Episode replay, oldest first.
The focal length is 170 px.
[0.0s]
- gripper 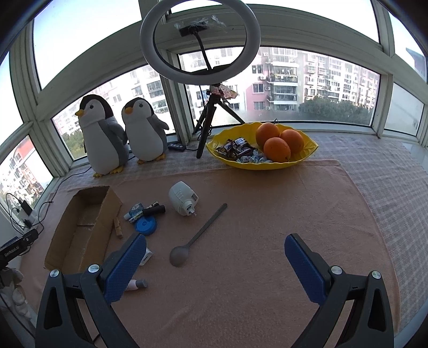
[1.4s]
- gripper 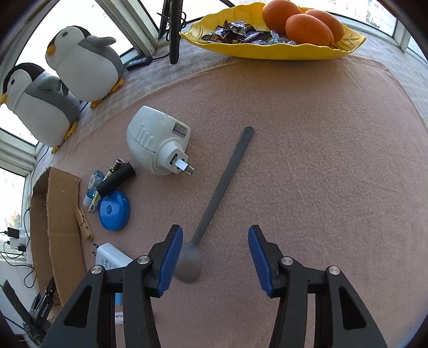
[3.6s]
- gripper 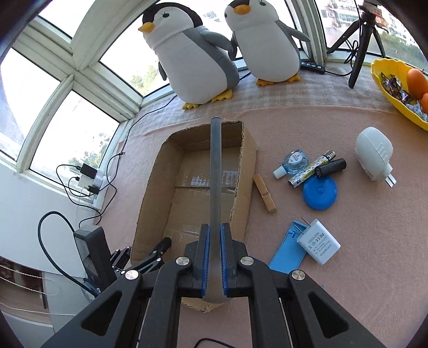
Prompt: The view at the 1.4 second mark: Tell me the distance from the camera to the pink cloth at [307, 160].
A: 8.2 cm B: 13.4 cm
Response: B

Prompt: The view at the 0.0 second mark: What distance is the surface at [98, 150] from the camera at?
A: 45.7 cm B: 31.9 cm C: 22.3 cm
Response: A

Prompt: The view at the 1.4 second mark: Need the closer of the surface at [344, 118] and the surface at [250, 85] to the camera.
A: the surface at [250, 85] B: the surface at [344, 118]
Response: B

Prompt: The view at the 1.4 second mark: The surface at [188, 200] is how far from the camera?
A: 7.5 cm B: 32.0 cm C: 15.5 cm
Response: C

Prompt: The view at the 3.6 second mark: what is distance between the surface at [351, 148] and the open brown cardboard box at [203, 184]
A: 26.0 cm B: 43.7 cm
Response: A

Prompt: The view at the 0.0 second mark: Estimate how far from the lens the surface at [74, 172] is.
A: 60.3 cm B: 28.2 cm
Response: A

